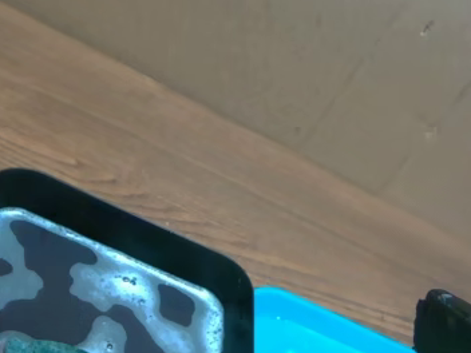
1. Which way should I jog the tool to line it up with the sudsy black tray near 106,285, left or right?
left
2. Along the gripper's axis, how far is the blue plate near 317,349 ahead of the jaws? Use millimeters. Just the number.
166
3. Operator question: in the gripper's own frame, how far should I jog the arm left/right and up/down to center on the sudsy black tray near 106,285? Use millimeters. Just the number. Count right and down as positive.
-66, 129
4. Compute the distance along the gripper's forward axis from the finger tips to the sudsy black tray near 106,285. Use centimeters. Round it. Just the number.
15
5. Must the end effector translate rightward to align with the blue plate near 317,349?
Yes.
